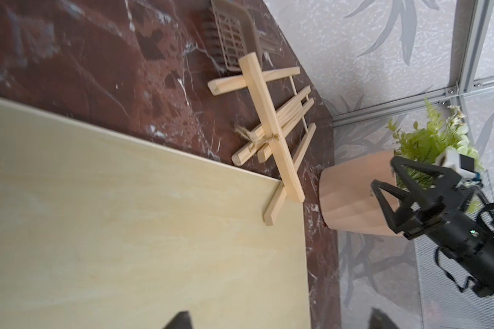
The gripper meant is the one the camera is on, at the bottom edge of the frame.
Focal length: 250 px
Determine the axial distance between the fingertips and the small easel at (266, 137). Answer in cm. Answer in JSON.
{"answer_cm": 31.2}

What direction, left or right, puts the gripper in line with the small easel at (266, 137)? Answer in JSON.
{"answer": "left"}

